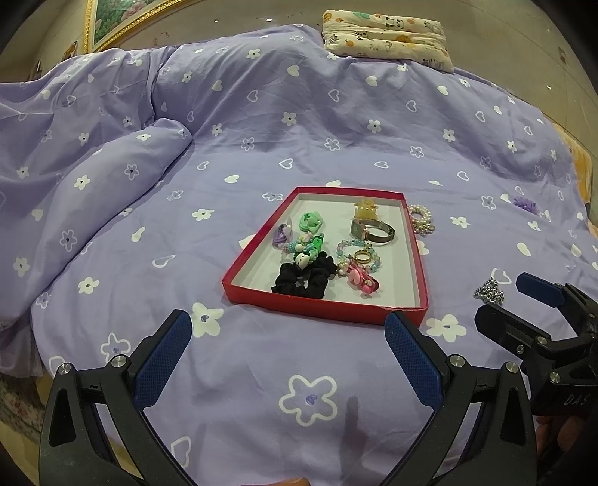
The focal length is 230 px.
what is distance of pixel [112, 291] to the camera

Somewhere near 10.3 in.

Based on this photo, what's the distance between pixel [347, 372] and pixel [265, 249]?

Around 8.2 in, point to point.

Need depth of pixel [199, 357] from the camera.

The depth is 7.5 in.

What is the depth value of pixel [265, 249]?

It's 12.8 in away.

